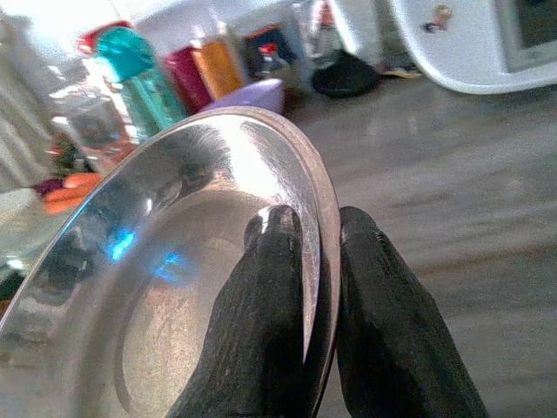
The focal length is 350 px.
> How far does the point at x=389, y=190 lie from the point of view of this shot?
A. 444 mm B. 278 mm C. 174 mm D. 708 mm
B.
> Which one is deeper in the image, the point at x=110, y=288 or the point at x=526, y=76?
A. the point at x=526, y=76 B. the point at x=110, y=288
A.
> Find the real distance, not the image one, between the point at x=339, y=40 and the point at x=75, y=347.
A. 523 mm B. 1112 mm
A.
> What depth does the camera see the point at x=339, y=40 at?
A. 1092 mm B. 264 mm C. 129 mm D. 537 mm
D.
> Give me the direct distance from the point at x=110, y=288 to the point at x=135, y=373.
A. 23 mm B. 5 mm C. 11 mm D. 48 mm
D.
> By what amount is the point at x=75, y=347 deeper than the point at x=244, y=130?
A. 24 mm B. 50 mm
A.
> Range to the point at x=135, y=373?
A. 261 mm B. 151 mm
B.
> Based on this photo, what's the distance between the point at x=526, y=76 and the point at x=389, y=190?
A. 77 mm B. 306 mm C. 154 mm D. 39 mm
C.
